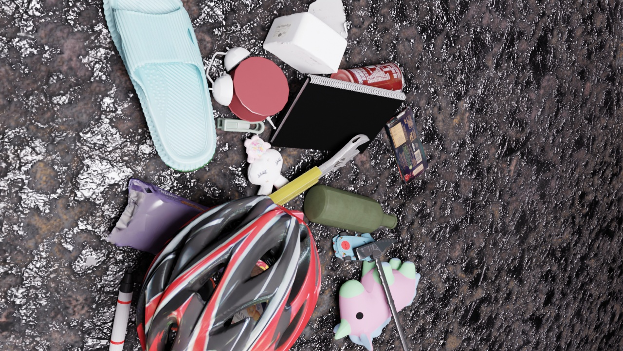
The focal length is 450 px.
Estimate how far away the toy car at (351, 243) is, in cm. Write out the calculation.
Edge pixels: (332, 240), (374, 240)
Real span: about 8.5 cm
Span in the image = 374 - 332 = 42 px
Distance = focal length * real span / span in the image = 450 * 8.5 / 42 = 91.1 cm
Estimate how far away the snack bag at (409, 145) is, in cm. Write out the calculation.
Edge pixels: (397, 115), (416, 176)
Real span: about 13.6 cm
Span in the image = sqrt((416 - 397)^2 + (176 - 115)^2) = 64 px
Distance = focal length * real span / span in the image = 450 * 13.6 / 64 = 95.6 cm
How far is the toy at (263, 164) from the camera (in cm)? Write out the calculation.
Edge pixels: (256, 134), (270, 193)
Real span: about 10.1 cm
Span in the image = sqrt((270 - 256)^2 + (193 - 134)^2) = 61 px
Distance = focal length * real span / span in the image = 450 * 10.1 / 61 = 74.5 cm
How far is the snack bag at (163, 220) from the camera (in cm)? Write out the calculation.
Edge pixels: (130, 179), (207, 209)
Real span: about 12.6 cm
Span in the image = sqrt((207 - 130)^2 + (209 - 179)^2) = 83 px
Distance = focal length * real span / span in the image = 450 * 12.6 / 83 = 68.3 cm
